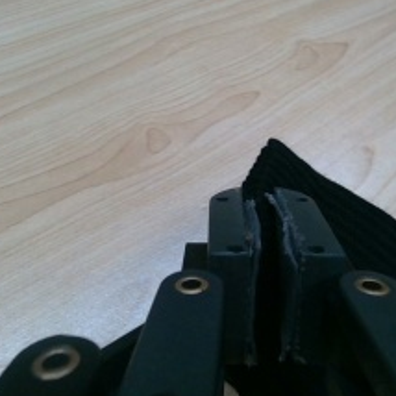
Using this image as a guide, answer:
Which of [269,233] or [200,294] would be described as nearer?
[200,294]

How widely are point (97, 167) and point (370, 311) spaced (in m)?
0.14

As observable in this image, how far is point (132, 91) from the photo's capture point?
0.20 metres

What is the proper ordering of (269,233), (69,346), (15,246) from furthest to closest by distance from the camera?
(15,246)
(269,233)
(69,346)

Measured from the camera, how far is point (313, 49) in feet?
0.73

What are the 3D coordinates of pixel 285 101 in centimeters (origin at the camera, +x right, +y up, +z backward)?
(4.4, 4.9, -19.9)

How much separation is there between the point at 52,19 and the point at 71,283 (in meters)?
0.17

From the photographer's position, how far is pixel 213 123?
7.53 inches

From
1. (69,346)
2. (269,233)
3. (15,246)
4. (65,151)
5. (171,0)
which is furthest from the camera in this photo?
(171,0)

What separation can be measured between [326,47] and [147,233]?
149mm

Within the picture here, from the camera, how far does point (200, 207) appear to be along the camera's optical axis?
0.17m

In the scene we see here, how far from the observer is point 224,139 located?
0.609ft

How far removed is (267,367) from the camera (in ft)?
0.32

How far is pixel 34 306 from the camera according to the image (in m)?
0.14

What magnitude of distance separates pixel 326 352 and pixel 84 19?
8.92 inches

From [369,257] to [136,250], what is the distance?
0.09m

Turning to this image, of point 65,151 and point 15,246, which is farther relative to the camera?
point 65,151

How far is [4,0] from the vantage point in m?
0.25

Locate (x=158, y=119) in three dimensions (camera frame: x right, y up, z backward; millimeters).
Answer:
(-19, 37, -193)

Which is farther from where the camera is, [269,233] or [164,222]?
[164,222]

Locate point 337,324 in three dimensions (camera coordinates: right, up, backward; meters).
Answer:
(0.025, -0.023, -0.071)

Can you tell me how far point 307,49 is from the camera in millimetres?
221
